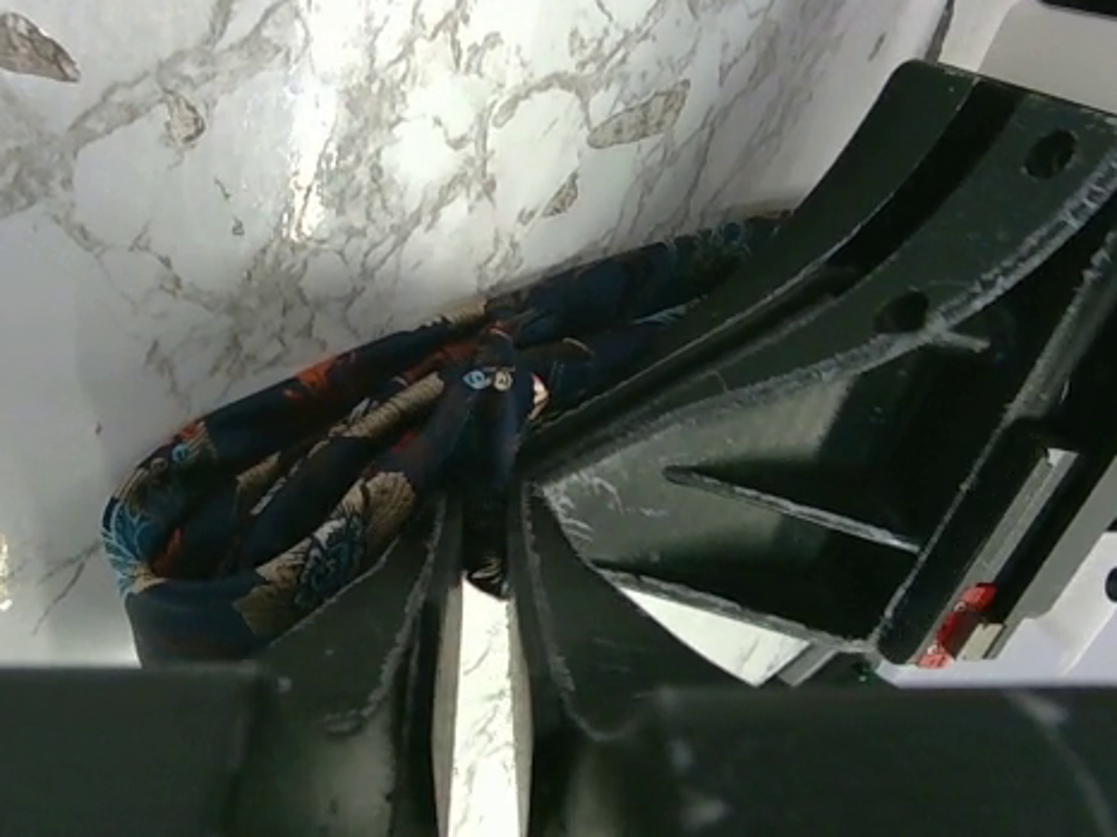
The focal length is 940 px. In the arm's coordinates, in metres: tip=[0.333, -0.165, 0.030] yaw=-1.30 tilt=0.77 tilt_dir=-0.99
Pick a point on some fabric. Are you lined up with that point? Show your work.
Fabric: at (276, 495)
Spot straight below the gripper: (480, 502)
Error right in the image ≈ -0.030 m
Error up in the image ≈ 0.016 m
Image right, in the arm's axes = (cos(yaw), sin(yaw)) = (cos(-1.30), sin(-1.30)) = (0.267, -0.964)
Image up, in the arm's axes = (-sin(yaw), cos(yaw)) = (0.964, 0.267)
Move = error right × image right + error up × image up = -0.030 × (0.267, -0.964) + 0.016 × (0.964, 0.267) = (0.007, 0.033) m
Goal = tip + move = (0.333, -0.165) + (0.007, 0.033) = (0.340, -0.132) m
Length of the move = √(0.007² + 0.033²) = 0.034 m
Lined up (within 0.02 m)? 0.034 ≥ 0.02, so no
